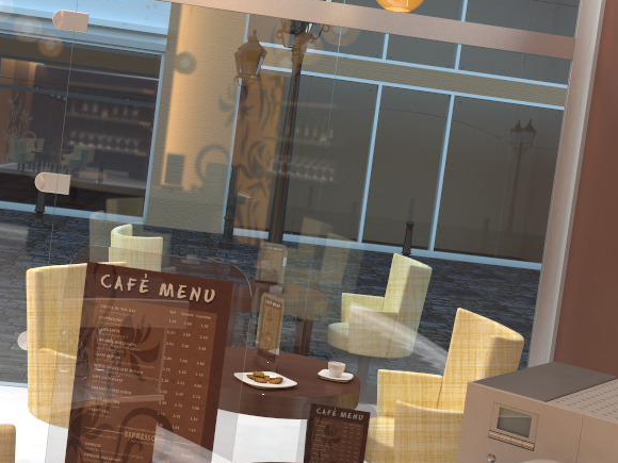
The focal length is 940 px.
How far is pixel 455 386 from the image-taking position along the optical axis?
15.1ft

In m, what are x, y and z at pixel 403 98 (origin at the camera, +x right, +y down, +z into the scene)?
(0.60, -0.85, 6.06)

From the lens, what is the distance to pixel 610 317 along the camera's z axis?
556cm

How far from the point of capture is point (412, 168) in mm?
6110

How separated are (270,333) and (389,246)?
198cm

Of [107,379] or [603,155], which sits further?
[603,155]

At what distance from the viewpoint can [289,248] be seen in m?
6.05

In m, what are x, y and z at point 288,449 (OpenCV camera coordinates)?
(-0.12, 1.24, 5.38)

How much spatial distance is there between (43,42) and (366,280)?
2.51 m

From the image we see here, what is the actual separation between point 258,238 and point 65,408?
473cm

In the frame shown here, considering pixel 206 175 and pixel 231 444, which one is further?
pixel 206 175

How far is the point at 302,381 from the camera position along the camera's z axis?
4171 mm

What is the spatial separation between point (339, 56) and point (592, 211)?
1860mm

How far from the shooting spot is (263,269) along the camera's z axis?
238 inches

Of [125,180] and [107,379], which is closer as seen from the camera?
[107,379]

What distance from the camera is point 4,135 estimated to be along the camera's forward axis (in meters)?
5.74

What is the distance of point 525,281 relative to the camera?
6287 millimetres

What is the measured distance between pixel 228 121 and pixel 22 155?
128 cm

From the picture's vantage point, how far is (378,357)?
6.20 meters

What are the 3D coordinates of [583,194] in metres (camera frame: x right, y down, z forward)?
(1.76, -0.24, 6.10)

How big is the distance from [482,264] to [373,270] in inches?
28.6
